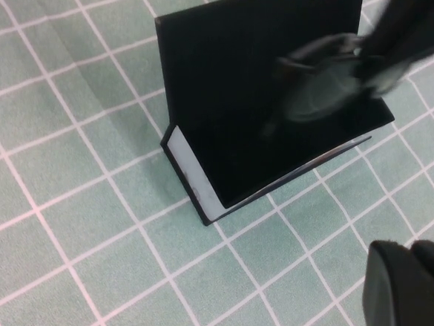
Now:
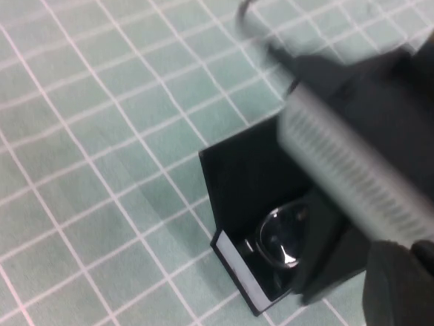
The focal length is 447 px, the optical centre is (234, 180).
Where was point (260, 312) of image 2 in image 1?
[210, 221]
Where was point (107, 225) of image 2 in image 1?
[36, 107]
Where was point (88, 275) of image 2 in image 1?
[9, 162]
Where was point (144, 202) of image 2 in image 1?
[84, 86]
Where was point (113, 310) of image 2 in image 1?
[38, 204]
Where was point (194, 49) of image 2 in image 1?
out of view
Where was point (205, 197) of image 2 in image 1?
[159, 89]
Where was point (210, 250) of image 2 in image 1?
[159, 150]
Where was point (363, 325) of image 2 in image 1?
[318, 244]
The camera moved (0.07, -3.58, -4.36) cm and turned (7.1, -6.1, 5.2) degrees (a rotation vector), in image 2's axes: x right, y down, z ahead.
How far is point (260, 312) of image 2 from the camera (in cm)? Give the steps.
Same point in image 1: (210, 221)
Lens distortion: small
Without the rotation = (210, 221) rotated by (-7.1, 6.1, -5.2) degrees = (264, 278)
Parallax in y = 278 - 312 = -34 px
Pixels from centre = 278 - 180 = 98 px
Depth = (focal length × move down - pixels from centre × move ahead) / parallax = (447 × (-3.58) - 98 × (-4.36)) / (-34) = (-1600.26 - (-427.28)) / (-34) = -1172.98 / (-34) = 34.5 cm
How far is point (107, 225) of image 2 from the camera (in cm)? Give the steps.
Same point in image 1: (36, 107)
Lens distortion: small
Without the rotation = (36, 107) rotated by (-7.1, 6.1, -5.2) degrees = (89, 180)
Parallax in y = 180 - 225 = -45 px
Pixels from centre = 180 - 180 = 0 px
Depth = (focal length × move down - pixels from centre × move ahead) / parallax = (447 × (-3.58) - 0 × (-4.36)) / (-45) = (-1600.26 - 0) / (-45) = -1600.26 / (-45) = 35.6 cm
